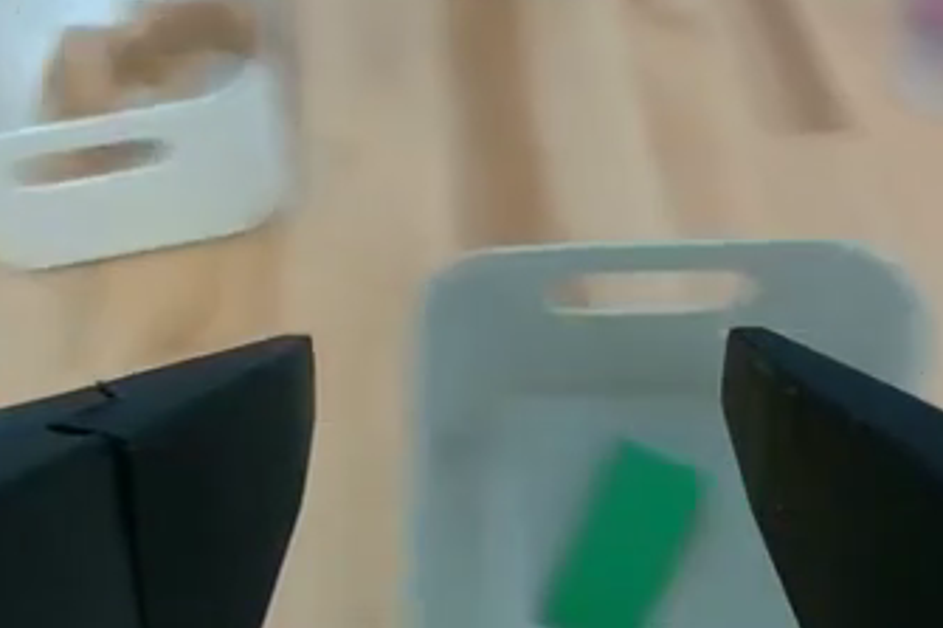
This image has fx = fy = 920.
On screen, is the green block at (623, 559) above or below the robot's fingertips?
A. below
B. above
A

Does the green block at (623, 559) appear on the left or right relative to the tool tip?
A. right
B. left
A

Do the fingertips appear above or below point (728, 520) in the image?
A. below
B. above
B

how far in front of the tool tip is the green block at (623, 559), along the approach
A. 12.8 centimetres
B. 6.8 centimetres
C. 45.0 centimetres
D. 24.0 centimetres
A

